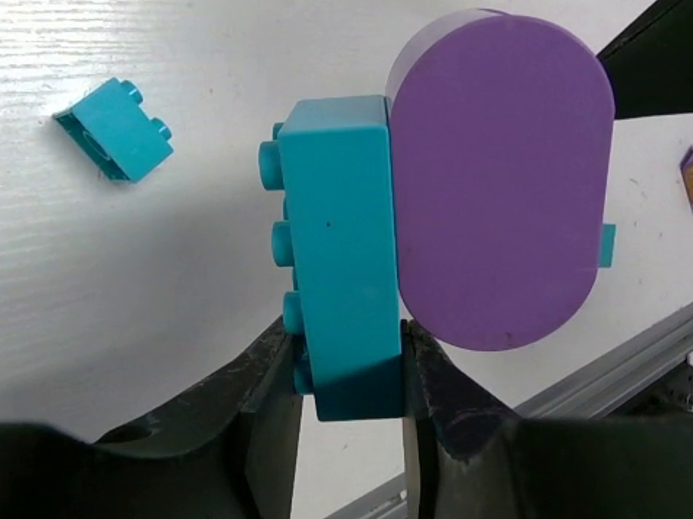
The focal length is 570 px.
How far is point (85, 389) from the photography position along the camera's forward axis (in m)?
0.235

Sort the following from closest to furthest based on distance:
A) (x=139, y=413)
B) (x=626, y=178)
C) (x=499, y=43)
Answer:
(x=499, y=43), (x=139, y=413), (x=626, y=178)

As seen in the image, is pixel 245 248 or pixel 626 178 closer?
pixel 245 248

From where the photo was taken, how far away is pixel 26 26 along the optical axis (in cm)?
20.8

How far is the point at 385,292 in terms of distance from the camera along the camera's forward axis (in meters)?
0.113

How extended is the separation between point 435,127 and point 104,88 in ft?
0.466

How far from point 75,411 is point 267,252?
0.346 ft

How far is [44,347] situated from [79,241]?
0.043 metres

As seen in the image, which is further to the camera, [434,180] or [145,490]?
[434,180]

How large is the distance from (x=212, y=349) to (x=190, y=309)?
0.022 meters

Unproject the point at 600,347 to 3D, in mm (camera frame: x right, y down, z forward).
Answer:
(215, 75, 473)

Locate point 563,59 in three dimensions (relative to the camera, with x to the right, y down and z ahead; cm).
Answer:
(3.5, -3.3, 9.1)

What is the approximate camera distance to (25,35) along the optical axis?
208 mm

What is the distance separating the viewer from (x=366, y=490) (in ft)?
1.098

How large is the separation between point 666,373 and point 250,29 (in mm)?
506

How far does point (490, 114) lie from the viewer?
0.316 ft

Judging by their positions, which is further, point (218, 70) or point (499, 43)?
point (218, 70)

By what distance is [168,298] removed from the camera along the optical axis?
0.251 metres

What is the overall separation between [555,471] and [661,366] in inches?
23.30

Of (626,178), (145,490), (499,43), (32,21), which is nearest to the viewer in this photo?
(145,490)

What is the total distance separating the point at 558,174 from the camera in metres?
0.100

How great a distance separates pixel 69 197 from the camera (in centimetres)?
22.3

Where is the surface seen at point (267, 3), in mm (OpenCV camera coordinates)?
(-35, -115, 260)
